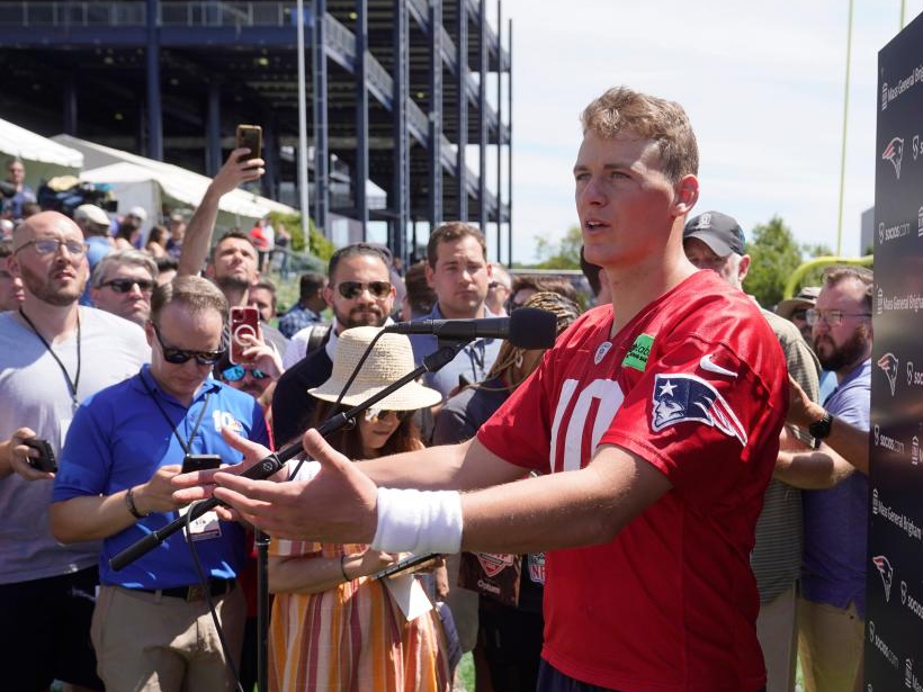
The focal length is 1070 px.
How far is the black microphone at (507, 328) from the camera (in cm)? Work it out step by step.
Opposite edges: (385, 328), (556, 328)
True span across the line of sight ≈ 39.3 cm
Span in the image = 556 - 385 = 171 px
Distance = focal length · true span / span in the image = 1070 · 39.3 / 171 = 245.9 cm
